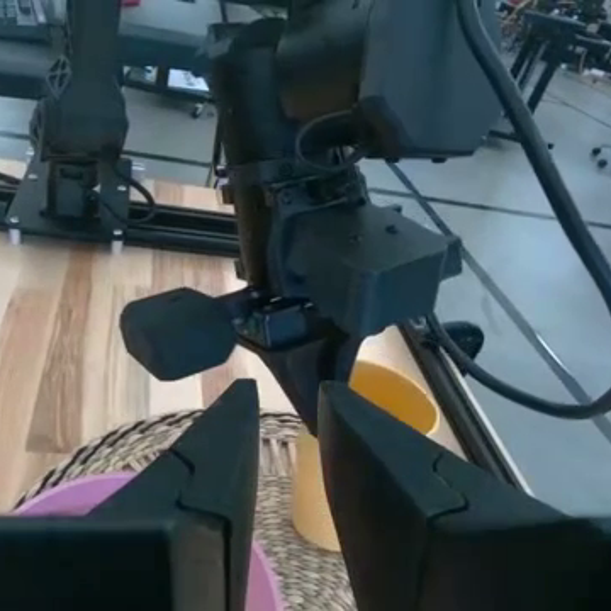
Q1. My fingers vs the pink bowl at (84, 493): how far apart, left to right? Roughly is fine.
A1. The side-to-side move that centers the gripper on the pink bowl at (84, 493) is 0.09 m left.

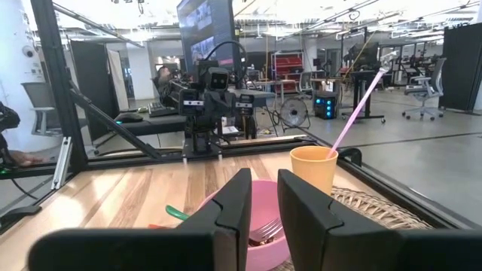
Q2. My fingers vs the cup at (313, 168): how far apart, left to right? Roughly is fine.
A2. The side-to-side move that centers the gripper on the cup at (313, 168) is 0.10 m right.

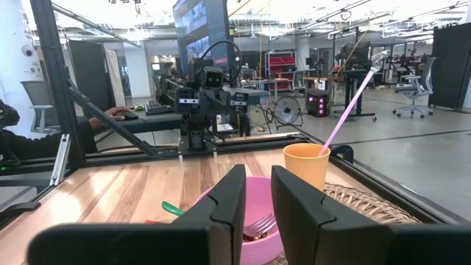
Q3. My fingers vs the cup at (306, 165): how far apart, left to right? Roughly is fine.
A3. The side-to-side move that centers the gripper on the cup at (306, 165) is 0.10 m right.

